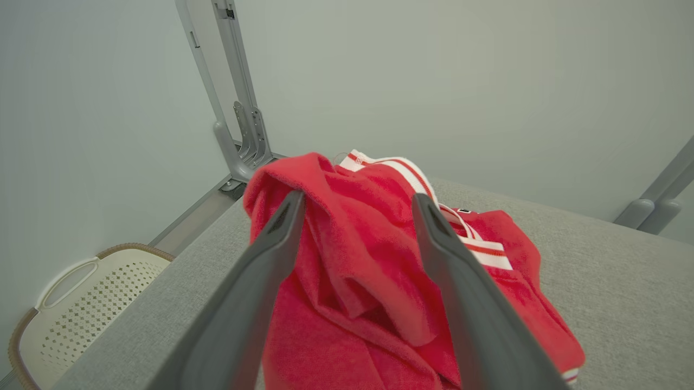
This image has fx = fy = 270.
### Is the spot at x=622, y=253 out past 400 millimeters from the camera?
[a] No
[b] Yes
[a]

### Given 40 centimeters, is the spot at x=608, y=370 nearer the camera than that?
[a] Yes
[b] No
[a]

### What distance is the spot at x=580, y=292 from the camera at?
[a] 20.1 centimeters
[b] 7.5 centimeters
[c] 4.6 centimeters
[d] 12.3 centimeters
[a]

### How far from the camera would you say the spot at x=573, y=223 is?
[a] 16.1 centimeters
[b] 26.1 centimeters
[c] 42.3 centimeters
[b]

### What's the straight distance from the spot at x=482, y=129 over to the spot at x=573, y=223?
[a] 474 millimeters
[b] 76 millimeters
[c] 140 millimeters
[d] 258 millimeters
[d]

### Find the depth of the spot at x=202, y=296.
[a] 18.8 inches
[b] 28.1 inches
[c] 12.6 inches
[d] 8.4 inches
[d]

